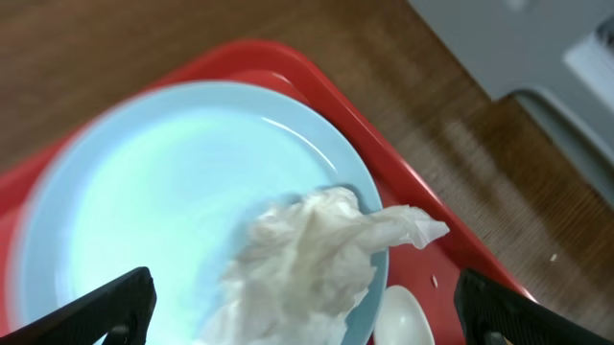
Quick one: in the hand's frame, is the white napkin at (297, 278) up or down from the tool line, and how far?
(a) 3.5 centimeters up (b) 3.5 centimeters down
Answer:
b
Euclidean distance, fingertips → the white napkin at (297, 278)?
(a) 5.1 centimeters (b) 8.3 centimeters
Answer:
a
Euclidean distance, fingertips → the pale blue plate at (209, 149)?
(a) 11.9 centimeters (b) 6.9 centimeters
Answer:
a
